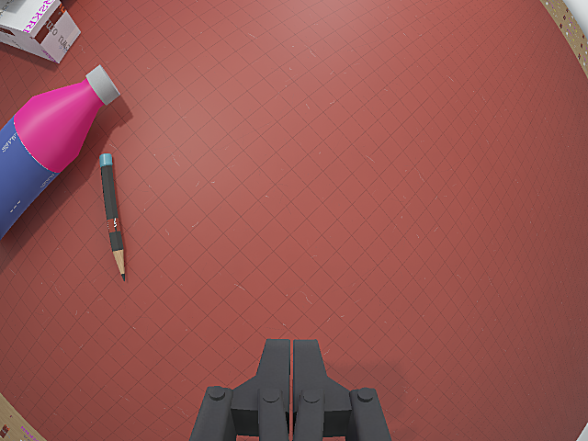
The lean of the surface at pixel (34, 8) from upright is 90 deg.
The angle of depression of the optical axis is 78 deg.
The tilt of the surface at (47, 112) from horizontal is 28 deg.
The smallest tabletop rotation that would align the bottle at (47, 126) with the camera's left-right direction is 38 deg.
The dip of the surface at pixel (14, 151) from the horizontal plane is 19 deg.
